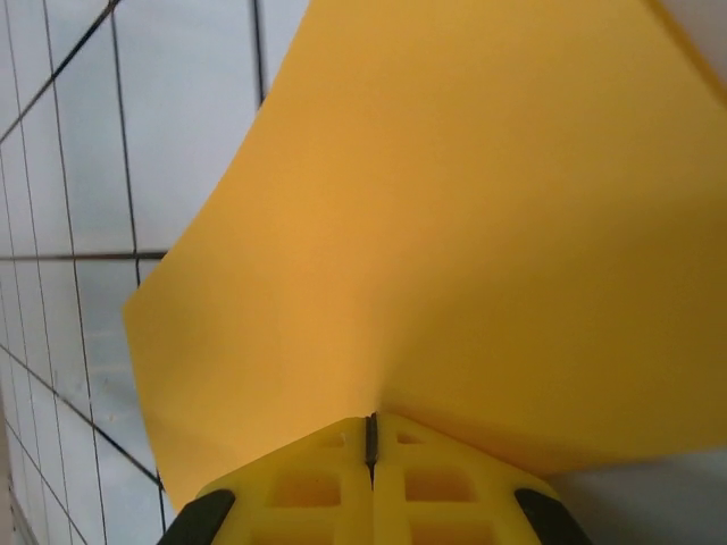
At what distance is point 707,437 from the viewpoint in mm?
55

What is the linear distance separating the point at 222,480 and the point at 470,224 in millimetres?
56

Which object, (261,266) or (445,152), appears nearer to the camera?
(445,152)

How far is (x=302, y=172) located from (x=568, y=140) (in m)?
0.059

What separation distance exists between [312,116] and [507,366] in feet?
0.217

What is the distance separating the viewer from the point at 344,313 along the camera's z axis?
98 mm

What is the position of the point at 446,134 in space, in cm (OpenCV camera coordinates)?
(1.4, -2.4, 7.5)

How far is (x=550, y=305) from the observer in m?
0.066

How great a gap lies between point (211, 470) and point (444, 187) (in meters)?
0.133

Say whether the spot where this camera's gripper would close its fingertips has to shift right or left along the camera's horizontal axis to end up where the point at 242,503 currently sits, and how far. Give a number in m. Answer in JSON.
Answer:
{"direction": "left", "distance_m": 0.019}

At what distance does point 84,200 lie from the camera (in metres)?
0.230

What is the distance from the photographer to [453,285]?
78 millimetres

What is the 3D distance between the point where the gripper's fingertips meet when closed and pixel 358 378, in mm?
14

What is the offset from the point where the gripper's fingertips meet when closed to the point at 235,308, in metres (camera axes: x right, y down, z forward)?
(-0.039, -0.025, 0.038)

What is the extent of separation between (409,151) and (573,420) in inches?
2.04

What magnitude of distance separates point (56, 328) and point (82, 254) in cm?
10.0

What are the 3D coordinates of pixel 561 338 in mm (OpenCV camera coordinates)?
(29, 9, 66)

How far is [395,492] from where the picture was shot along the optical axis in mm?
63

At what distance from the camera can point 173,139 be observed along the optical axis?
5.95 inches

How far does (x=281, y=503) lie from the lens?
69 millimetres

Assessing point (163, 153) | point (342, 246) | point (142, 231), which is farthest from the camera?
point (142, 231)

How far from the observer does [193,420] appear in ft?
0.530

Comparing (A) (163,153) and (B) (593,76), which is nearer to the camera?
(B) (593,76)

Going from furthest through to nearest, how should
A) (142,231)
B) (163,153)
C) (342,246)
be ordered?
(142,231), (163,153), (342,246)

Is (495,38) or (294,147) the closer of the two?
(495,38)

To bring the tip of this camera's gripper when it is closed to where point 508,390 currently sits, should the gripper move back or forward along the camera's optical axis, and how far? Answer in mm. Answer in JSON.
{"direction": "back", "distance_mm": 20}

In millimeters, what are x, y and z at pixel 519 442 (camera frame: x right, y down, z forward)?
(25, 27, 72)
